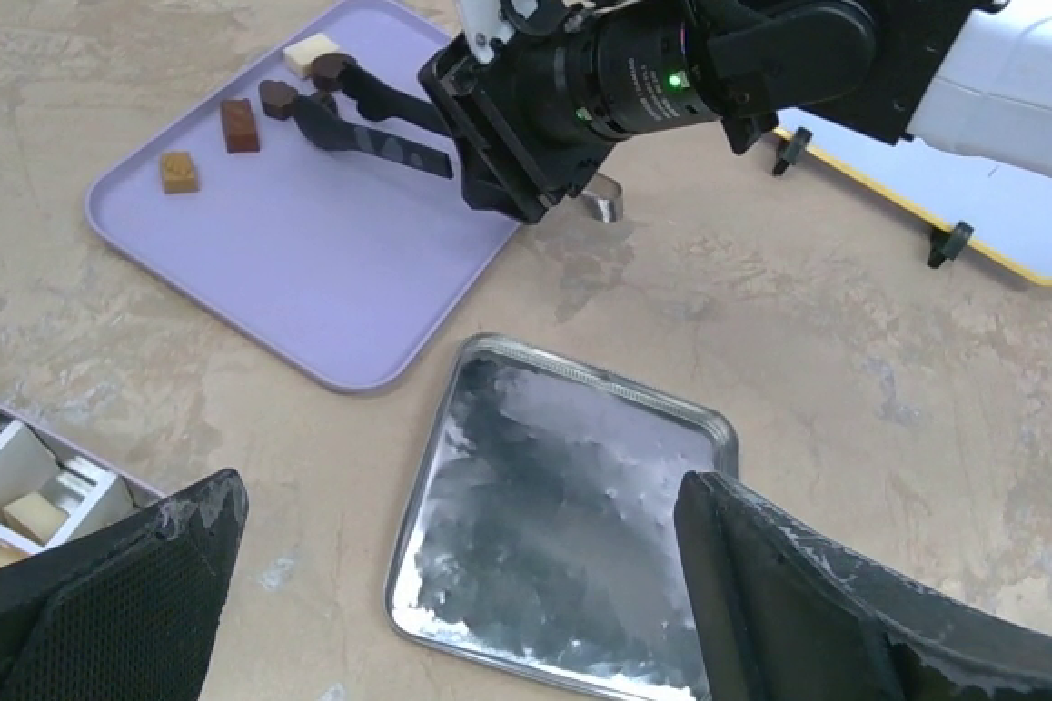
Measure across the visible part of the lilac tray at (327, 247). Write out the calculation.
Physical size ~ 22.0 cm
Edge pixels: (170, 127), (437, 325)
Apparent size = sqrt((437 - 170)**2 + (325 - 127)**2) = 332 px
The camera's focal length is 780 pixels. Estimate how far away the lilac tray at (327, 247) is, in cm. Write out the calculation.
Distance = focal length * physical size / apparent size = 780 * 22.0 / 332 = 51.7 cm
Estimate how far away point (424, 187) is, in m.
0.540
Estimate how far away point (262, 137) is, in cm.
52.7
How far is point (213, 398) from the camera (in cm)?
42.9
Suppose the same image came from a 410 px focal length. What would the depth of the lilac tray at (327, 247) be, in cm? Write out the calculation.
Distance = focal length * physical size / apparent size = 410 * 22.0 / 332 = 27.2 cm
